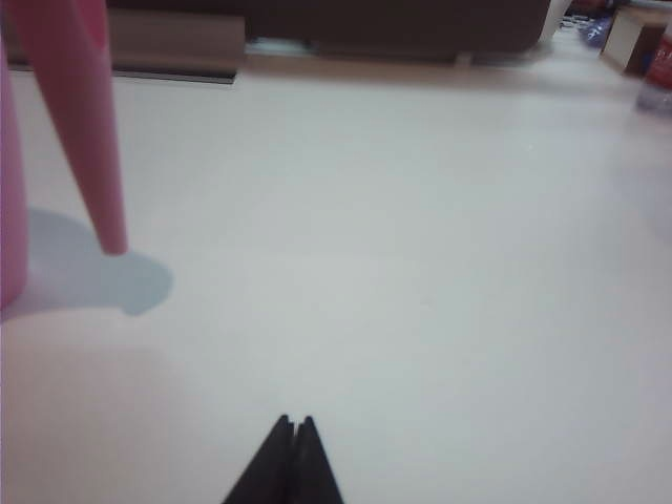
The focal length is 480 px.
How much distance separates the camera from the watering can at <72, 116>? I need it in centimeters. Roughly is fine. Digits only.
20
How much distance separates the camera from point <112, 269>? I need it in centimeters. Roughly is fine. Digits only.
32
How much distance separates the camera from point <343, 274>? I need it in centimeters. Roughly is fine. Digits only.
33
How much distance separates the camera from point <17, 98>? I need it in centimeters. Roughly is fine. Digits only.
54
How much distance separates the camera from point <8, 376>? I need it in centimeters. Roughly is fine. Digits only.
25
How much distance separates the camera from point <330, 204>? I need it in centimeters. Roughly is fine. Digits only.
40
